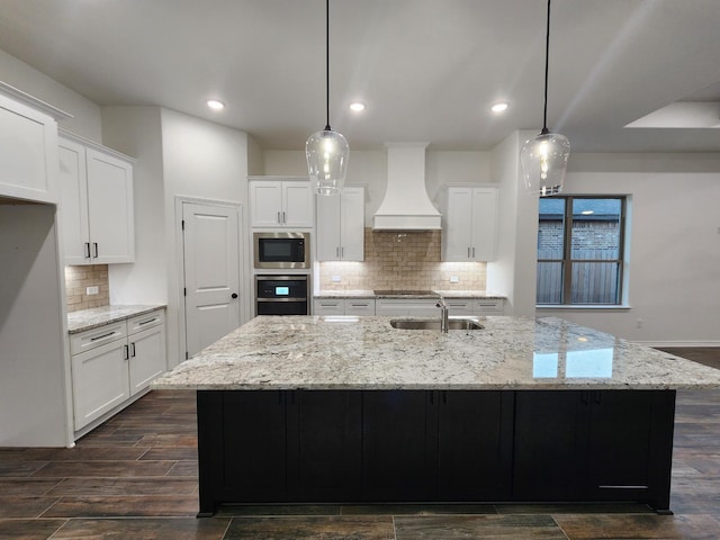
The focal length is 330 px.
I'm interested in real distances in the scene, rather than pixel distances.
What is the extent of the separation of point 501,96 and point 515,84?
23 cm

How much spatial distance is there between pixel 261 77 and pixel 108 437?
3.25 meters

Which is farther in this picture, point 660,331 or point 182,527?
point 660,331

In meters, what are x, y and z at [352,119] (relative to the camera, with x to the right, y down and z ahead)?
(-0.08, -1.69, 3.76)

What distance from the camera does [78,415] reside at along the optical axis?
2561 mm

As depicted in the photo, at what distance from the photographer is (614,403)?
5.91 feet

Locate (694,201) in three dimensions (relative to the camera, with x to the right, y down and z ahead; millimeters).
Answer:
(5007, -1018, 4988)

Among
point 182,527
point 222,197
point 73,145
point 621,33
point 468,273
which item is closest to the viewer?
point 182,527

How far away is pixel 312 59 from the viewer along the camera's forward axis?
2.66 meters

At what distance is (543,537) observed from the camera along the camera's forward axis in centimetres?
171

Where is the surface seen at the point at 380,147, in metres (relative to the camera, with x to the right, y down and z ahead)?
(0.30, -1.77, 4.83)

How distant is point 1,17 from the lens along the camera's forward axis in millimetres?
2205

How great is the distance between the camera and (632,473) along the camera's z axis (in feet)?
6.04

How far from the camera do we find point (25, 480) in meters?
2.15

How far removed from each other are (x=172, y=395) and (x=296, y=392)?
7.77 feet

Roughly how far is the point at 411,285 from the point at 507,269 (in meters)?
1.35

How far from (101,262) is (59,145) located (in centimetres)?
104

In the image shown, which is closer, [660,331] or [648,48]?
[648,48]

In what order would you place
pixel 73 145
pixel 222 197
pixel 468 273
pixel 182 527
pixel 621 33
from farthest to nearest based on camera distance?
pixel 468 273
pixel 222 197
pixel 73 145
pixel 621 33
pixel 182 527

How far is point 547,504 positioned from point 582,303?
4.21 metres

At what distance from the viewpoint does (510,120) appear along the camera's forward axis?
3.78m

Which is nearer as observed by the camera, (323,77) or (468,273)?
(323,77)

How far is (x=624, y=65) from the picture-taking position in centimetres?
264
